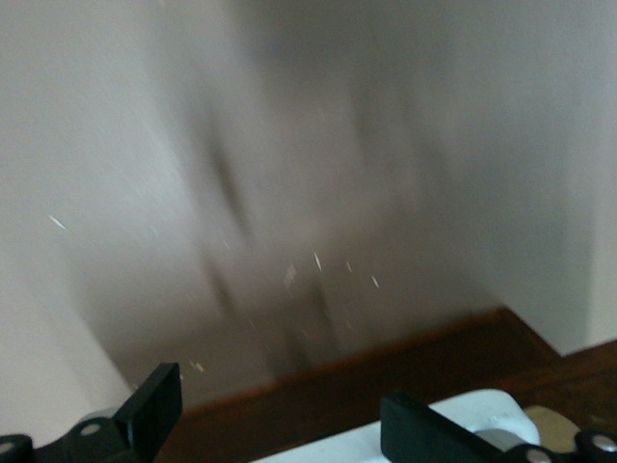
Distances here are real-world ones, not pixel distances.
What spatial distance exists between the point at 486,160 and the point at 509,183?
0.090 ft

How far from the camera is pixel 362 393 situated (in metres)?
0.275

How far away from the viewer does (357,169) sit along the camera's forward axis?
24.5 centimetres

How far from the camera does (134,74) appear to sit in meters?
0.205

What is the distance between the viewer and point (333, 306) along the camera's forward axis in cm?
28.4

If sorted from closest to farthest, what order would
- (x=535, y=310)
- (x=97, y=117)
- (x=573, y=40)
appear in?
1. (x=97, y=117)
2. (x=573, y=40)
3. (x=535, y=310)

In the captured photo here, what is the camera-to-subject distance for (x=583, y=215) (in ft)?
0.936

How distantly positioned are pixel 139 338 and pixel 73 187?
0.379 feet

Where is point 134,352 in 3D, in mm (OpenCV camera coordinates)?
(-131, 87, 275)

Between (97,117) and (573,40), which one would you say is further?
(573,40)

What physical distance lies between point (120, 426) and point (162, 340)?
0.170 m

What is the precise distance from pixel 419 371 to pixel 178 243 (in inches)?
7.70

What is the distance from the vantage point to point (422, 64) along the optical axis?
0.226m

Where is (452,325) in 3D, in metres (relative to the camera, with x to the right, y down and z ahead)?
(0.117, 0.074, 0.308)

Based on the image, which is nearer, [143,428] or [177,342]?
[143,428]

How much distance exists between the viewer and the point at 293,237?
25.8 centimetres

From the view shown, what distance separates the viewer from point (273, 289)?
272 millimetres

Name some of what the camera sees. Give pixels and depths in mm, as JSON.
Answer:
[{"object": "handle", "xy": [463, 415], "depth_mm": 186}]
